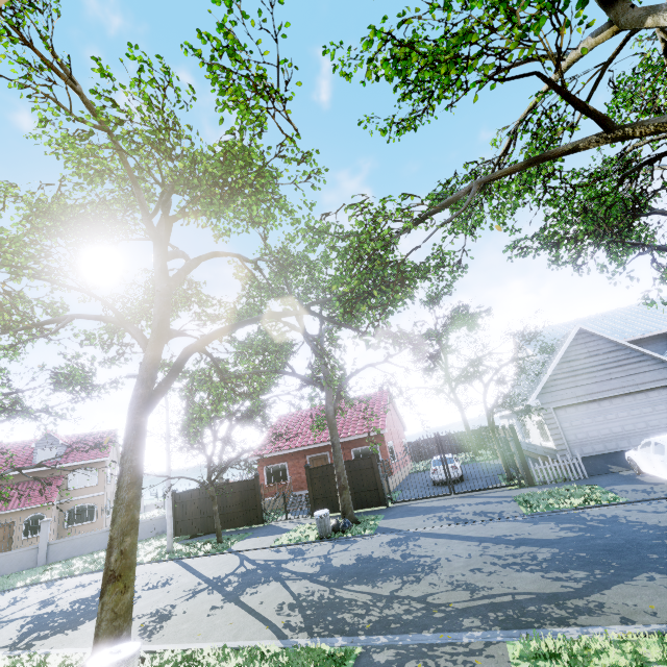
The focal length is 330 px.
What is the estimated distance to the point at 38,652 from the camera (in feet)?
26.0

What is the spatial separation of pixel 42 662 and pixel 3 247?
888 cm

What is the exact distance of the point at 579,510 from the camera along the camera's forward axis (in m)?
10.7

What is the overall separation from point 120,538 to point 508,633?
23.5ft

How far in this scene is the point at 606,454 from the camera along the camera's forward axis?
15.3 m

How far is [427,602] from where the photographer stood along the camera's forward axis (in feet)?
22.0

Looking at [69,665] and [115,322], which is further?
[115,322]

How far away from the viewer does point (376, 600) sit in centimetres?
721

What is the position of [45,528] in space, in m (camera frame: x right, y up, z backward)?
(-17.75, -12.04, -20.55)

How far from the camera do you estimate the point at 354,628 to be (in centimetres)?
630

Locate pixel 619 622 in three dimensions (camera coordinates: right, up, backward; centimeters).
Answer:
(431, -436, -502)

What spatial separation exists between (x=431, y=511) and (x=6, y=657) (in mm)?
13344

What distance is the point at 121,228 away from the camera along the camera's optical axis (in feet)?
39.2

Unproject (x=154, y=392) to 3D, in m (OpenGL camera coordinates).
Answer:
(-4.23, -1.39, -7.90)

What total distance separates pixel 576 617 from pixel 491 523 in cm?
615

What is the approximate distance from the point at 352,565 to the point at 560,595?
5448 mm

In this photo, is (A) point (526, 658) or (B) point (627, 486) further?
(B) point (627, 486)

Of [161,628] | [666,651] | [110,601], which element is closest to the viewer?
[666,651]

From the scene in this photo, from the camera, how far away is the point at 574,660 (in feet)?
14.4

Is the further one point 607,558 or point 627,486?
point 627,486

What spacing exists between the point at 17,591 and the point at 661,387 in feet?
101

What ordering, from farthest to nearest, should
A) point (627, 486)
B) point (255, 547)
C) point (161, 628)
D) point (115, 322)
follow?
point (255, 547) > point (627, 486) > point (115, 322) > point (161, 628)

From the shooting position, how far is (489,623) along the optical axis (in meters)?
5.63
